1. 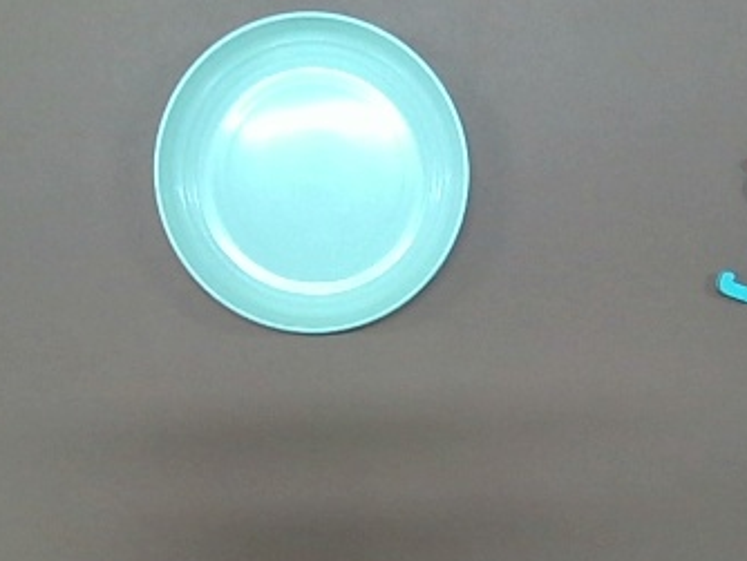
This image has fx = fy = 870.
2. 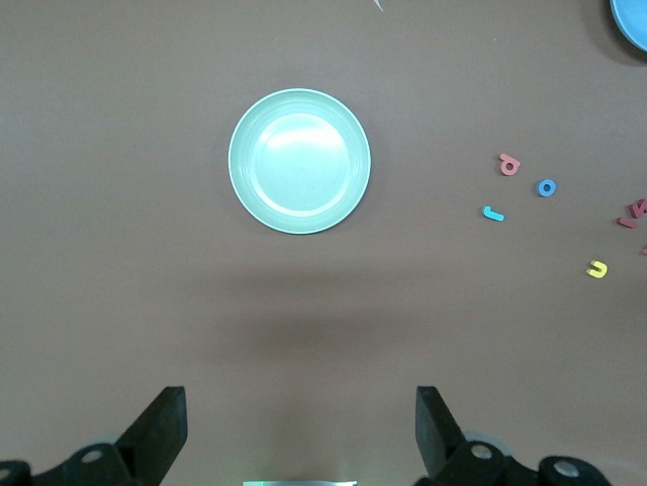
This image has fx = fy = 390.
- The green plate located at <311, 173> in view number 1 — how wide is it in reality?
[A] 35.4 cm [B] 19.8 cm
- [B] 19.8 cm
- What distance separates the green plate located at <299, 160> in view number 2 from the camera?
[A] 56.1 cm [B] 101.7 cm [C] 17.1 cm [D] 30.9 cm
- [A] 56.1 cm
